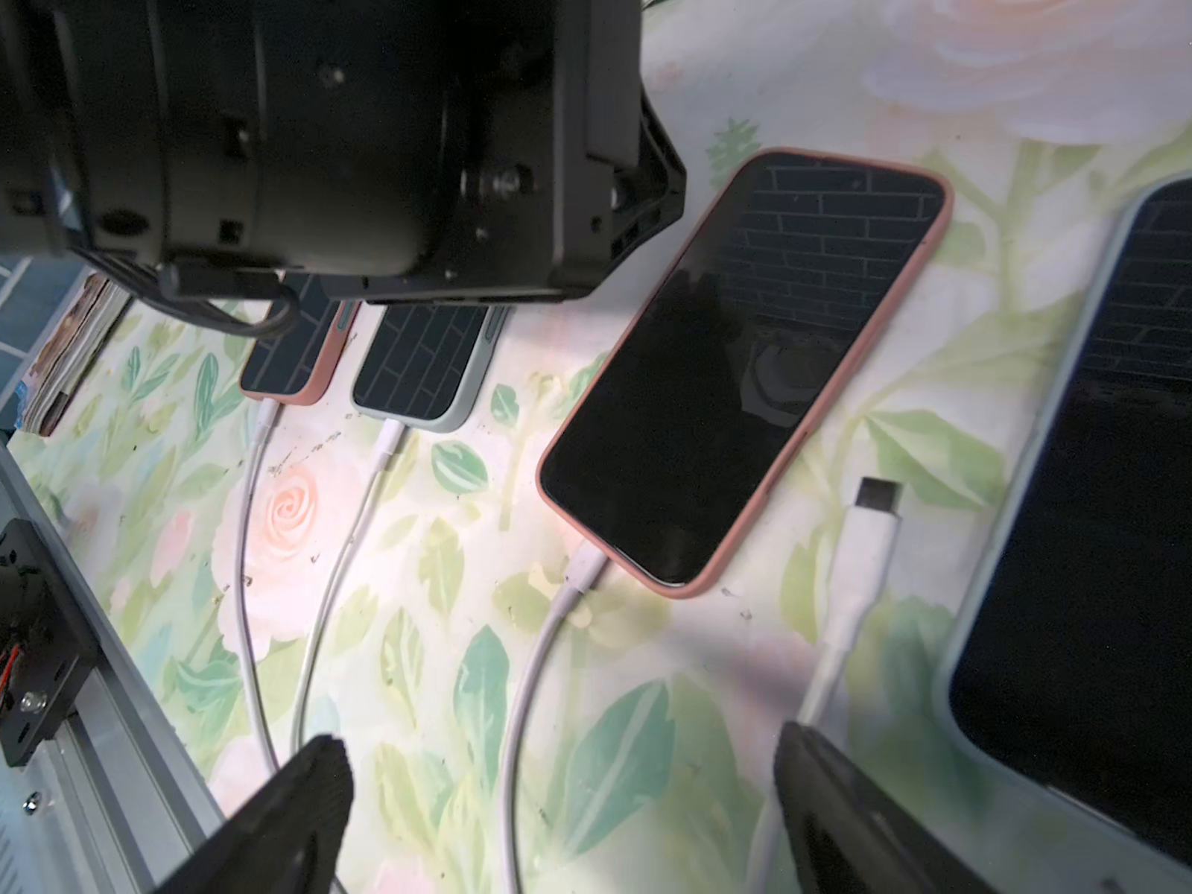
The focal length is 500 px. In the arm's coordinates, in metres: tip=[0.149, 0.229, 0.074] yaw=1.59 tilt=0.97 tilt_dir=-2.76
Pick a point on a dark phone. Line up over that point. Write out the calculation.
Dark phone: pixel (1105, 668)
Going straight down, the gripper lands at: (654, 734)
Gap right in the image: about 0.102 m
Gap up in the image: about 0.015 m
Image right, in the arm's axes = (cos(yaw), sin(yaw)) = (cos(1.59), sin(1.59)) = (-0.019, 1.000)
Image up, in the arm's axes = (-sin(yaw), cos(yaw)) = (-1.000, -0.019)
Move = gap right * image right + gap up * image up = 0.102 * (-0.019, 1.000) + 0.015 * (-1.000, -0.019) = (-0.017, 0.102) m
Goal = tip + move = (0.149, 0.229) + (-0.017, 0.102) = (0.132, 0.331) m
Distance to move = sqrt((-0.017)^2 + 0.102^2) = 0.103 m
Lined up before the move (within 0.02 m)? 0.103 >= 0.02, so no
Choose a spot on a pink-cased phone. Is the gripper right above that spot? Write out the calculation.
Pink-cased phone: pixel (927, 246)
Going straight down, the gripper lands at: (654, 734)
Gap right in the image: about 0.097 m
Gap up in the image: about 0.129 m
Image right, in the arm's axes = (cos(yaw), sin(yaw)) = (cos(1.59), sin(1.59)) = (-0.019, 1.000)
Image up, in the arm's axes = (-sin(yaw), cos(yaw)) = (-1.000, -0.019)
Move = gap right * image right + gap up * image up = 0.097 * (-0.019, 1.000) + 0.129 * (-1.000, -0.019) = (-0.131, 0.095) m
Goal = tip + move = (0.149, 0.229) + (-0.131, 0.095) = (0.018, 0.324) m
Distance to move = sqrt((-0.131)^2 + 0.095^2) = 0.162 m
Lined up (within 0.02 m)? 0.162 >= 0.02, so no
